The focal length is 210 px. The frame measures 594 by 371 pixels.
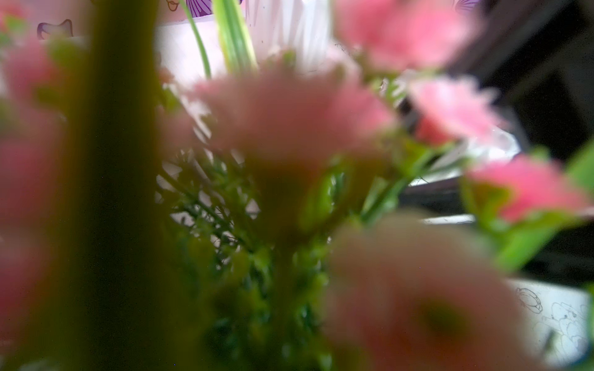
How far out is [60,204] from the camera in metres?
0.032

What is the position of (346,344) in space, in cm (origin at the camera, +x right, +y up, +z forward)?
(1.0, -2.5, 3.3)

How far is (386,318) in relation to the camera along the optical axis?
0.033 metres

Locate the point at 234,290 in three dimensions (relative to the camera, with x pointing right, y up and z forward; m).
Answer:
(-0.011, -0.021, 0.043)

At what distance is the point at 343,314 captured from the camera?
0.116ft

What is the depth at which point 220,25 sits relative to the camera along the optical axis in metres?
0.072

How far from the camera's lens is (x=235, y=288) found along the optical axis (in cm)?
4.3

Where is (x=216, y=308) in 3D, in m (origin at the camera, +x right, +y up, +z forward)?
(-0.014, -0.024, 0.041)

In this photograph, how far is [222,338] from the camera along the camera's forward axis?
0.135 ft

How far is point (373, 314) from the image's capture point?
3.4cm

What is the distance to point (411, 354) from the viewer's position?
0.031 meters

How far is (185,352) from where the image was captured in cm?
3.7
